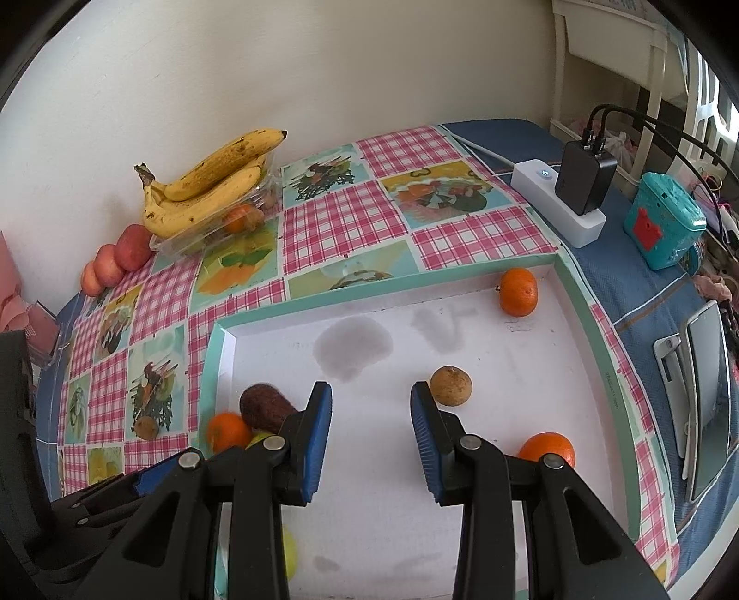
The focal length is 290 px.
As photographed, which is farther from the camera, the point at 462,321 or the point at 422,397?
the point at 462,321

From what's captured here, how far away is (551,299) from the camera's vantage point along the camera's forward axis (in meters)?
0.194

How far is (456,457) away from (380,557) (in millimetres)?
129

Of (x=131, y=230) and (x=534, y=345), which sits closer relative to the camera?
(x=534, y=345)

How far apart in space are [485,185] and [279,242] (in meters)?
0.234

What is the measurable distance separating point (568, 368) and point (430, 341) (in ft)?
0.354

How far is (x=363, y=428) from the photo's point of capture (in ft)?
0.586

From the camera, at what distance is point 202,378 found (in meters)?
0.189

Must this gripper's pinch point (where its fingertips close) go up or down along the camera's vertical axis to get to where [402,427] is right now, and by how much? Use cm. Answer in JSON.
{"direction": "down", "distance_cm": 3.5}

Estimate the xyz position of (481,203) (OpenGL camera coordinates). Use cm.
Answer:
(11.3, 11.3, -25.0)

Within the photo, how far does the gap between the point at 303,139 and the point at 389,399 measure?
1.268 ft

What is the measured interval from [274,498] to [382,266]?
20.3 cm

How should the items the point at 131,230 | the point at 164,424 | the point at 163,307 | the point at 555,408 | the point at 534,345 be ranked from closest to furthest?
the point at 555,408 → the point at 534,345 → the point at 164,424 → the point at 163,307 → the point at 131,230

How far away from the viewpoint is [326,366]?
0.676 ft

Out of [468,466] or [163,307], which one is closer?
[468,466]

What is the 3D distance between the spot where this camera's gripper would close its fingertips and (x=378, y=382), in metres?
0.064

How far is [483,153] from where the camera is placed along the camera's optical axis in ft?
1.018

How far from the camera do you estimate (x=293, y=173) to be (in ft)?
1.203

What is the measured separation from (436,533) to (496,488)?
12.3 centimetres

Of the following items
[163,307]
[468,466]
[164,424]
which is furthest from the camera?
[163,307]

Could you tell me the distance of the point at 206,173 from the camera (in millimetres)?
269

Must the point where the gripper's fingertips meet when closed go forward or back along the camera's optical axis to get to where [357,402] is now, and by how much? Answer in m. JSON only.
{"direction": "forward", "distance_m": 0.059}

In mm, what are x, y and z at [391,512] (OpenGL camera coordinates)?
(14, -122, -147)

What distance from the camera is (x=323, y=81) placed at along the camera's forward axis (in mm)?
294

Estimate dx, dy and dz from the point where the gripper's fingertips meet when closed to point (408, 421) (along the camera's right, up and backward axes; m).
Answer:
(0.025, -0.031, -0.046)

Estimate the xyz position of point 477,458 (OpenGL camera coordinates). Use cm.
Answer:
(3.0, -3.8, -6.6)

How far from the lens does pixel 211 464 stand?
7.0cm
